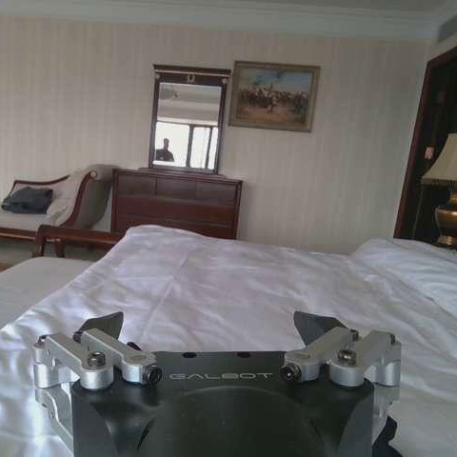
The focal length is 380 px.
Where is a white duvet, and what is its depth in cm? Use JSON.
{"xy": [190, 292], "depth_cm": 101.8}
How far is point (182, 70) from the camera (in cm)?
354.5
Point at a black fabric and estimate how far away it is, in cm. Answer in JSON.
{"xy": [29, 200], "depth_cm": 339.4}
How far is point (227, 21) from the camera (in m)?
3.522
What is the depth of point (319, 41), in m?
3.476
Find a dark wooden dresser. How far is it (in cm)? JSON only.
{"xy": [194, 202], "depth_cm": 334.6}
